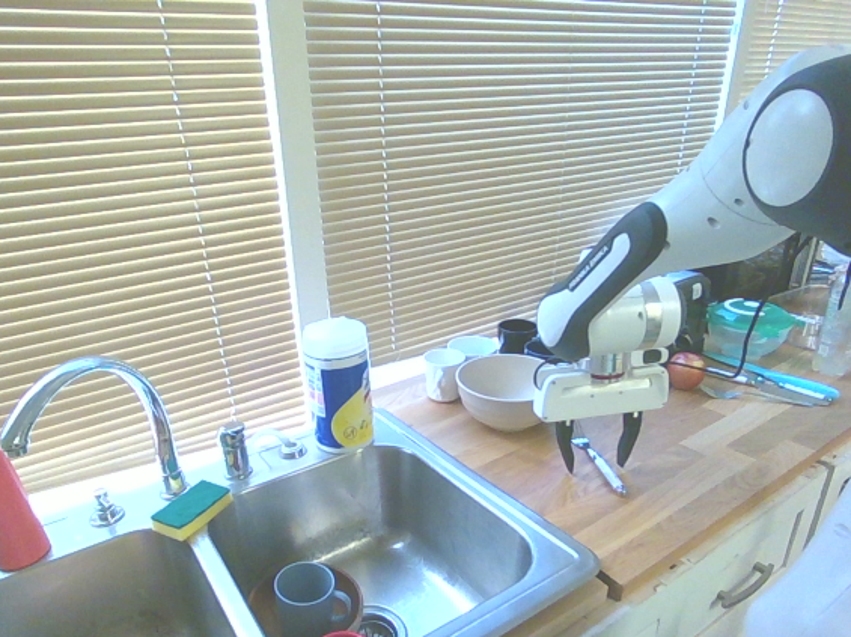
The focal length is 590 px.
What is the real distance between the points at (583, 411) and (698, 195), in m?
0.414
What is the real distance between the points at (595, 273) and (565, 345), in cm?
10.9
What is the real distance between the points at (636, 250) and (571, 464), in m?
0.430
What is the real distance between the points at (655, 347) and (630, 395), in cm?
15.4
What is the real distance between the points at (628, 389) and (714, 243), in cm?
37.3
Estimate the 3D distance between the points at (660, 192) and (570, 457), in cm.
45.6
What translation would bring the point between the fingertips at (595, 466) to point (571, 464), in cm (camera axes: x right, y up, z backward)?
-4.4, 0.6, 1.8
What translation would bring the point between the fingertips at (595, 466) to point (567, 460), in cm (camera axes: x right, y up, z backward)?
-5.1, 1.3, 1.9
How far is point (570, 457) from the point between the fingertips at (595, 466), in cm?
5.6
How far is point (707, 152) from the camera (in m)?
0.510
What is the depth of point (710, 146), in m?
0.507
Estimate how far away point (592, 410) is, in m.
0.876
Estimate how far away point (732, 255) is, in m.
0.548
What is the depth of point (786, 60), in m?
0.446
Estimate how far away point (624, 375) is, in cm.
86.3
